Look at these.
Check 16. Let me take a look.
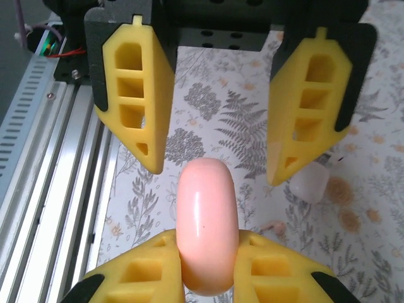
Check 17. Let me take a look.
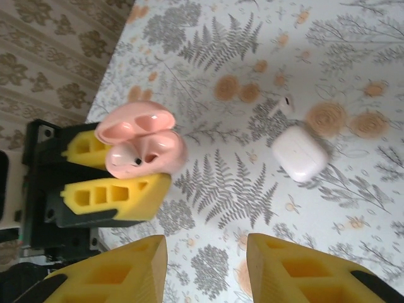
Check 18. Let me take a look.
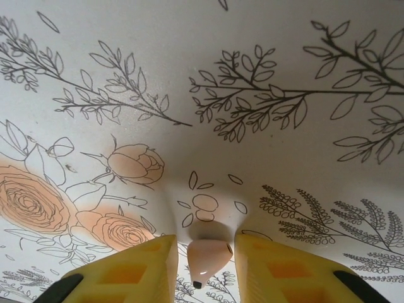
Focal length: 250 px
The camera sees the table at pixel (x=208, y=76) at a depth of 6.0 cm.
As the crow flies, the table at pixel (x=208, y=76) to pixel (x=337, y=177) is 4.6 cm.
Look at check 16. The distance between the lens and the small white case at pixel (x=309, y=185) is 32.0 cm.
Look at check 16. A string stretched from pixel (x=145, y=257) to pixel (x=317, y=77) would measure 9.3 cm.
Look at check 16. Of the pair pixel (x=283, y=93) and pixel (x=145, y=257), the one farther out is pixel (x=283, y=93).
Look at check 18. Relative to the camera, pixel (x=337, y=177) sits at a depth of 6.9 cm.
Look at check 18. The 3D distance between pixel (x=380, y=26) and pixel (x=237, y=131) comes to 3.7 cm.
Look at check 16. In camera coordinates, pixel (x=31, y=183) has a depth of 30.6 cm.
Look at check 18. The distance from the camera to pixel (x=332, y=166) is 6.8 cm.
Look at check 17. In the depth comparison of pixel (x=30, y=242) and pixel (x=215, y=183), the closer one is pixel (x=30, y=242).
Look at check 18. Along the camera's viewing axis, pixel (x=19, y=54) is 6.4 cm out.
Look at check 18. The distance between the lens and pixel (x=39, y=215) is 10.4 cm.
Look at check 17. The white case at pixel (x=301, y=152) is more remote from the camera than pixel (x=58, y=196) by 10.6 cm.
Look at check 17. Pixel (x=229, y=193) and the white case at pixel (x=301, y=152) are 10.7 cm apart.
